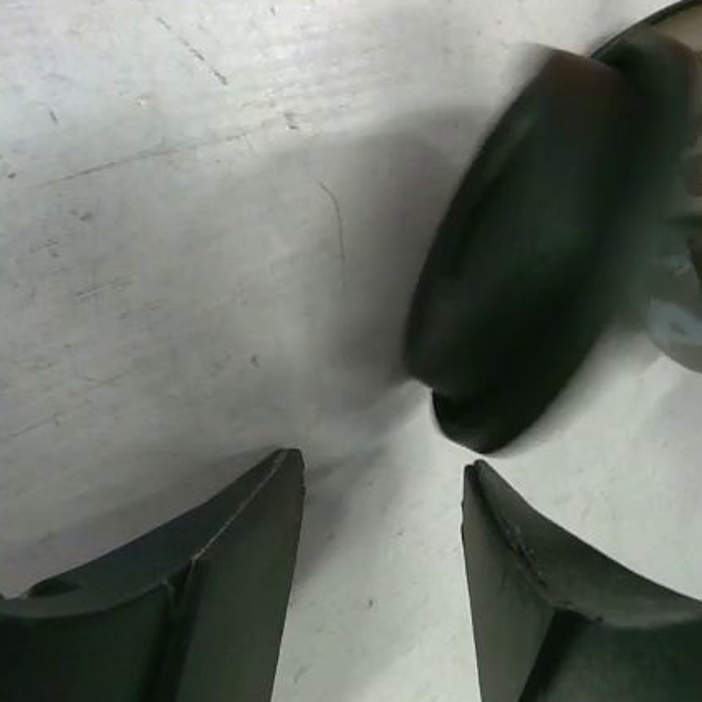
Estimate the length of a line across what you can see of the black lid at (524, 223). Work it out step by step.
True size ≈ 3.0 cm
Edge pixels: (457, 192), (630, 272)
Size in the image = √((630 - 457)² + (272 - 192)²) = 191 px
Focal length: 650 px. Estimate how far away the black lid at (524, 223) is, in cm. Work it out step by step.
Distance from the camera = focal length × true size / size in the image = 650 × 3.0 / 191 = 10.2 cm
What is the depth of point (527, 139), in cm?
9.6
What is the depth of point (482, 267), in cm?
10.2
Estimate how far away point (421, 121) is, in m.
0.165
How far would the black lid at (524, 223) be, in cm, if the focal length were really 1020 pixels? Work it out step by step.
Distance from the camera = focal length × true size / size in the image = 1020 × 3.0 / 191 = 16.0 cm
